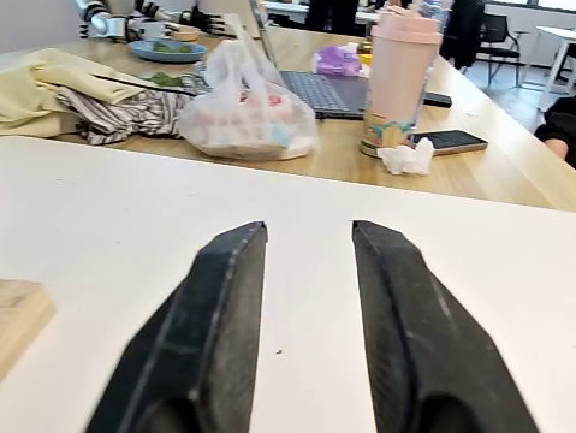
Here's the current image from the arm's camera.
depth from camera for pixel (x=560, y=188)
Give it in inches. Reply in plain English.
Looks like 18.3 inches.
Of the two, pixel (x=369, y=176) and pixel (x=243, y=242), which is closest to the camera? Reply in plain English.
It's pixel (x=243, y=242).
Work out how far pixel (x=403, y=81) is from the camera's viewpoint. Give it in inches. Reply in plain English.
The depth is 17.5 inches.
